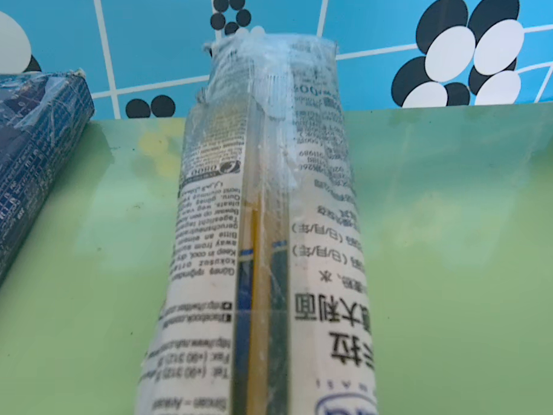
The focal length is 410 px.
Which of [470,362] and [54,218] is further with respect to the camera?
[54,218]

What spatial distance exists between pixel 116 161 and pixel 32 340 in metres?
0.10

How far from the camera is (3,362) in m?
0.13

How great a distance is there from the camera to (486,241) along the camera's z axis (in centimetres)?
17.4

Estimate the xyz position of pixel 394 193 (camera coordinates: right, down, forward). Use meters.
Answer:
(0.054, -0.005, 0.196)

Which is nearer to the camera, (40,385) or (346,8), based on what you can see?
(40,385)

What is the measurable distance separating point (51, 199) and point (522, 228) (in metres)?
0.22

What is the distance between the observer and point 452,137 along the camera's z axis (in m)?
0.23

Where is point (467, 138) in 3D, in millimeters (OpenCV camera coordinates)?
(100, -33, 227)

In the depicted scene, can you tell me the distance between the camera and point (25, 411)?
0.400 ft

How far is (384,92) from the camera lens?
483mm

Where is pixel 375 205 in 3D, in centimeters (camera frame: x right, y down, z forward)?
(4.4, 0.0, 18.9)

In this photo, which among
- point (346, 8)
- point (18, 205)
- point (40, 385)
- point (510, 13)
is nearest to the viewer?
point (40, 385)

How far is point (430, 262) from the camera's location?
16.5 cm

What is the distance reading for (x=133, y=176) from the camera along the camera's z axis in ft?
0.68

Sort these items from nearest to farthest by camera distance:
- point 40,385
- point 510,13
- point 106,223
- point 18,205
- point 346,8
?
point 40,385 < point 18,205 < point 106,223 < point 346,8 < point 510,13

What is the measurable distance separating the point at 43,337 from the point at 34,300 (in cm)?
1.9

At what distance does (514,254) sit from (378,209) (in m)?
0.06

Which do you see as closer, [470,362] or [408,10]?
[470,362]

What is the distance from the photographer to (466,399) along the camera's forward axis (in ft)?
0.41

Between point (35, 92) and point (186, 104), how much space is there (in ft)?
0.74

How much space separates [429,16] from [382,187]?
0.32 m

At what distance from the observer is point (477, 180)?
0.20 m
